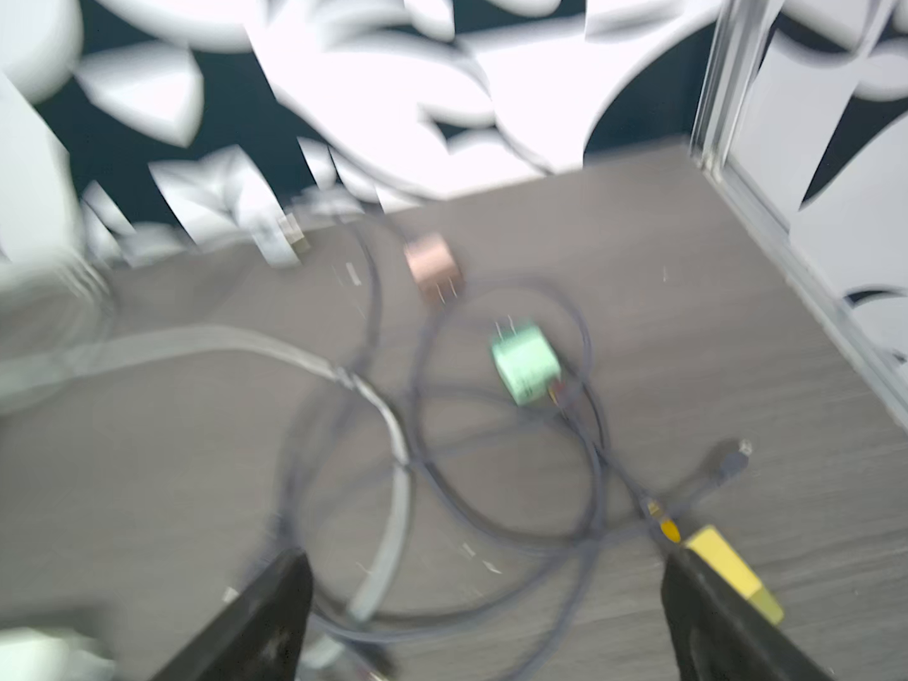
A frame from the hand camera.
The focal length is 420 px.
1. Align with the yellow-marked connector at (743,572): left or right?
Right
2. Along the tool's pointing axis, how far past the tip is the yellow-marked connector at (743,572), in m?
0.081 m
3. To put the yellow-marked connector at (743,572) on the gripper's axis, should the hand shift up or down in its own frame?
Down
